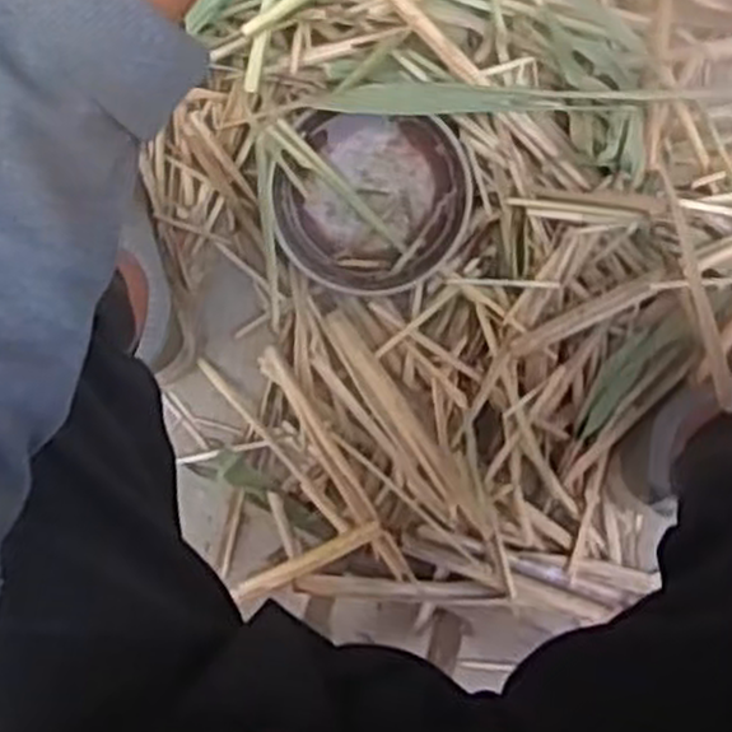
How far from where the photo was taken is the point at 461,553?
35.04 inches

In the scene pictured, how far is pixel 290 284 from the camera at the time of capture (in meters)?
0.867

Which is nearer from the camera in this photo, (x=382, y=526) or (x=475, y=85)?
(x=475, y=85)

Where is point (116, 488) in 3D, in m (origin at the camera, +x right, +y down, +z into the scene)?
(-0.126, 0.059, 0.518)

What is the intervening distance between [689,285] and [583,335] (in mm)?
108

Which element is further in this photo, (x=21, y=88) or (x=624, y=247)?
(x=624, y=247)

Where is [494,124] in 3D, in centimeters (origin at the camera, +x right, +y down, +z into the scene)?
(10.3, -19.4, 77.7)

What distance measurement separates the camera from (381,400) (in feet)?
2.819

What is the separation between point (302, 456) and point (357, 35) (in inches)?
14.56

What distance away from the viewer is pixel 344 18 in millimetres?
756

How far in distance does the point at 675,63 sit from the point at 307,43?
293 mm

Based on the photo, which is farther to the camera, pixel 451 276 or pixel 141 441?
pixel 451 276

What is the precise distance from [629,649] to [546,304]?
1.189 feet

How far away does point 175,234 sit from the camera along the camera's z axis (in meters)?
0.876

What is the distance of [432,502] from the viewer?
87.7cm

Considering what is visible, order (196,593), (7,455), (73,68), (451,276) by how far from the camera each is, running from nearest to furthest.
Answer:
(73,68)
(7,455)
(196,593)
(451,276)

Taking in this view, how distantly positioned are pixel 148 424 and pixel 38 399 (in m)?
0.180

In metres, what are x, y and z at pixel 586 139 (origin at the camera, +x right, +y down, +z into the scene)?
(0.177, -0.183, 0.784)

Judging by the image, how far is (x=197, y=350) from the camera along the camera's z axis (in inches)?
35.39

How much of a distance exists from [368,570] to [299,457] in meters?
0.121

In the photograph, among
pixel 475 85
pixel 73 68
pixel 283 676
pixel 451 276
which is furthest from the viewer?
pixel 451 276

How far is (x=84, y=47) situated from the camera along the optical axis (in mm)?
305

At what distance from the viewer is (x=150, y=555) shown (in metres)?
0.544
